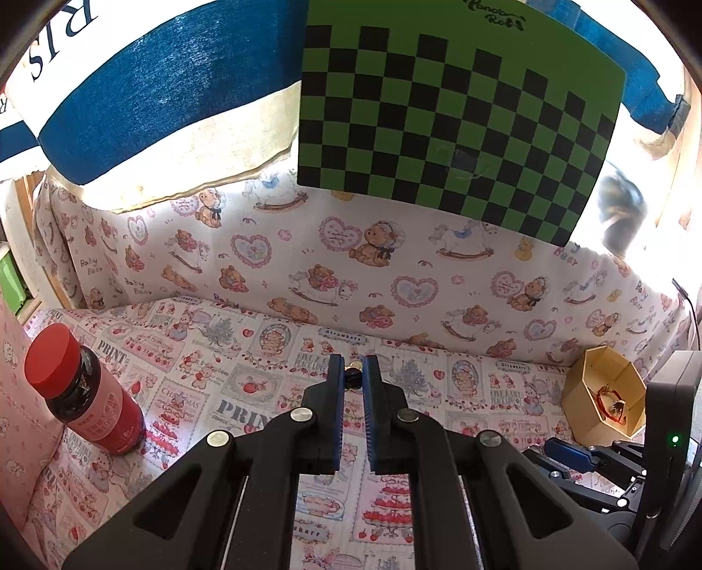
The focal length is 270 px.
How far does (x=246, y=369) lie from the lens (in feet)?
0.658

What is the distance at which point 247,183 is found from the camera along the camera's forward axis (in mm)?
166

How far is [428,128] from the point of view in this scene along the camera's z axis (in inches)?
4.22

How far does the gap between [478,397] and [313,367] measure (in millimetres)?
146

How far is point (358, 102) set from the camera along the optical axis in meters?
0.104

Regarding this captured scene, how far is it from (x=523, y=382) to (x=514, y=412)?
1.50 inches

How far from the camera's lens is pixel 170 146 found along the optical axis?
109 mm

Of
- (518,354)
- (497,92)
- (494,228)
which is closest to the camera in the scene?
(497,92)

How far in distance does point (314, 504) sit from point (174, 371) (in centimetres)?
15.5

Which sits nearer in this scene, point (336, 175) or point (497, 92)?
point (497, 92)

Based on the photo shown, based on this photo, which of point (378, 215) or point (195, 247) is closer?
point (378, 215)

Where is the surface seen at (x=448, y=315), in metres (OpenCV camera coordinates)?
(0.084, 0.019, 0.216)

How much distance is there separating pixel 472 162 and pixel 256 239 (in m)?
0.158

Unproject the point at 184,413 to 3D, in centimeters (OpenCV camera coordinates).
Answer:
(-12.5, 9.2, 16.1)

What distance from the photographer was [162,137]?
0.102m

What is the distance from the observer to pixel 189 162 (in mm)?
121

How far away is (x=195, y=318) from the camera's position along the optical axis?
234 mm
